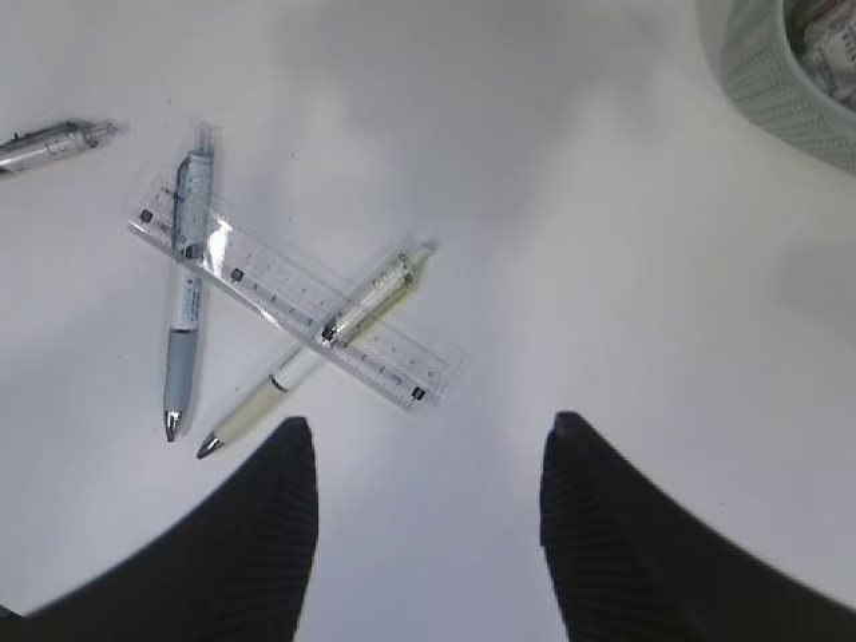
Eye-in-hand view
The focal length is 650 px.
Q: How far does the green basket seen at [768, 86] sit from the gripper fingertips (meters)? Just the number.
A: 0.183
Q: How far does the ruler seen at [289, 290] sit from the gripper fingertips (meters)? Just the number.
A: 0.205
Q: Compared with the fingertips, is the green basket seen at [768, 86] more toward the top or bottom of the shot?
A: top
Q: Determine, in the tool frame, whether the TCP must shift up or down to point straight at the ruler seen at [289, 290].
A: down
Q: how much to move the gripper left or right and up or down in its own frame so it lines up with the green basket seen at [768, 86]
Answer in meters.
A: right: 0.119, up: 0.045
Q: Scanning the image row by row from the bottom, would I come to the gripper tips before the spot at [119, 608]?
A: no
